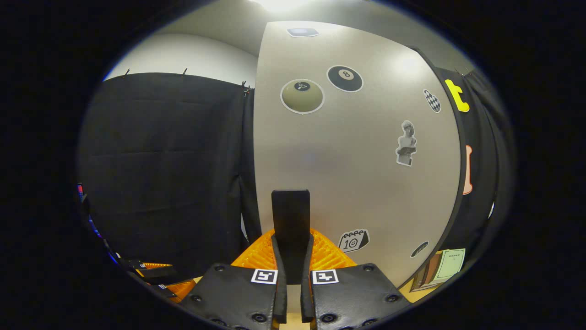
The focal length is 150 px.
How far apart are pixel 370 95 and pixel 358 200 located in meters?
0.14

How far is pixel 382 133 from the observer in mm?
141

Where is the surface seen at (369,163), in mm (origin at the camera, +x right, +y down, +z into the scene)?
(82, -6, 144)

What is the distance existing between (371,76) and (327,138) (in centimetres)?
12.3

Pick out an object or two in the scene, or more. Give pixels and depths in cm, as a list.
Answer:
- pale grey cabinet door [357,156]: 14.5 cm

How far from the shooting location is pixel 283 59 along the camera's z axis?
6.00 inches

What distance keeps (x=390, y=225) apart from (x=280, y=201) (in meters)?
0.15

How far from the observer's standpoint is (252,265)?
0.07 meters

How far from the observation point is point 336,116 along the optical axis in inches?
5.73

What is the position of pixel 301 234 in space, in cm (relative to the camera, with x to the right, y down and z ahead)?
(0.7, 6.2, 11.0)

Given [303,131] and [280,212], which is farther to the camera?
[303,131]

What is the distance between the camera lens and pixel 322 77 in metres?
0.15

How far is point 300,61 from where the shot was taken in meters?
0.15

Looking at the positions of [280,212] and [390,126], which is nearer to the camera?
[280,212]

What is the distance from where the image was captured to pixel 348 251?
0.15 metres

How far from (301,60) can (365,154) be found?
0.541 feet

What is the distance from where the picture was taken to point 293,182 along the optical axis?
15.1 cm
